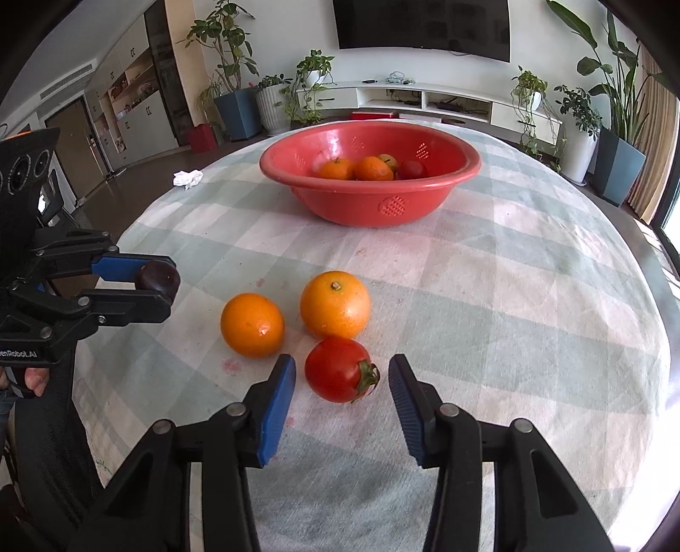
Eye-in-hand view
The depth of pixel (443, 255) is 0.183 m.
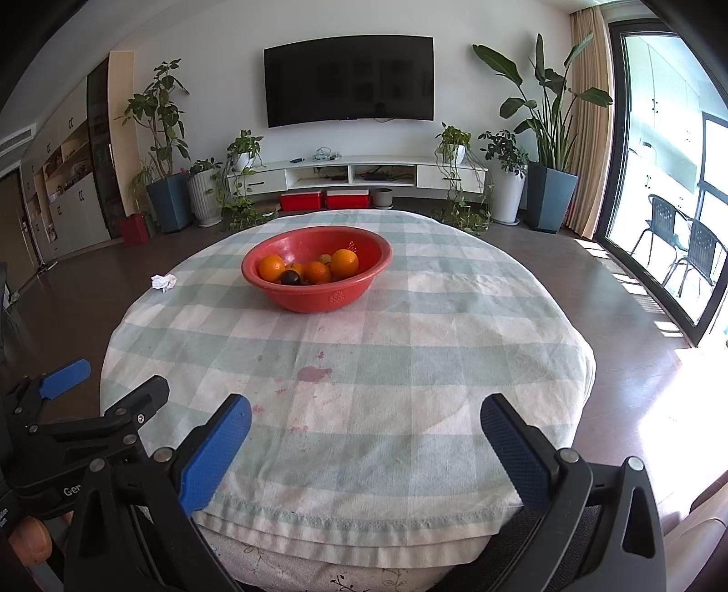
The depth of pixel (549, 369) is 0.252 m.
